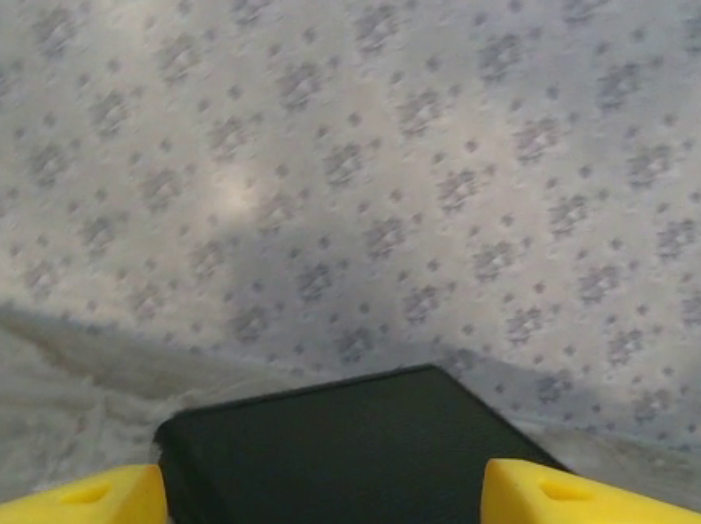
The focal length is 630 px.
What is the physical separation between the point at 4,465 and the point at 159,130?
32.6 cm

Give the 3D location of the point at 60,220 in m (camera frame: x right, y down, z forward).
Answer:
(-0.301, -0.043, 0.634)

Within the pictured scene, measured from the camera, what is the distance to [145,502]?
3.24 inches

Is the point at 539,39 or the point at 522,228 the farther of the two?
the point at 522,228

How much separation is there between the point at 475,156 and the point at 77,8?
397 mm

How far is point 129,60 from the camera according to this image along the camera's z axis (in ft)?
1.89

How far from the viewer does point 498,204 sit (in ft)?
2.10

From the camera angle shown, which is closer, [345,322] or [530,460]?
[530,460]

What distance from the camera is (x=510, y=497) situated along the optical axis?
0.270 ft

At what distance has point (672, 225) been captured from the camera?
0.65 meters

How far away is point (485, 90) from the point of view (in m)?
0.60

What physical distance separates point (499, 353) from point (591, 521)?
64.7 centimetres

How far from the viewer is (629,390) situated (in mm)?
722

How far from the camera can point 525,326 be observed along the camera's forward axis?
689 mm

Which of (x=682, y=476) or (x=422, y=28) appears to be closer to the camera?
(x=422, y=28)

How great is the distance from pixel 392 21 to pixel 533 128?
0.17 metres

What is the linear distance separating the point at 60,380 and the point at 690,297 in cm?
64.2

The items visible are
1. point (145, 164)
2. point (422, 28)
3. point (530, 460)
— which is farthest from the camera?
point (145, 164)

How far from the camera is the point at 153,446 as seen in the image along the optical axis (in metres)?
0.47

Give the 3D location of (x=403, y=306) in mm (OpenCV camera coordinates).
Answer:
(55, 48, 677)

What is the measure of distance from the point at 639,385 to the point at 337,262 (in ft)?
1.21

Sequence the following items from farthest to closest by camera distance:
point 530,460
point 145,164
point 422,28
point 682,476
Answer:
point 682,476, point 145,164, point 422,28, point 530,460

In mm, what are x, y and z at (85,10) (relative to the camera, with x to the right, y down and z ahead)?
(-243, -231, 559)
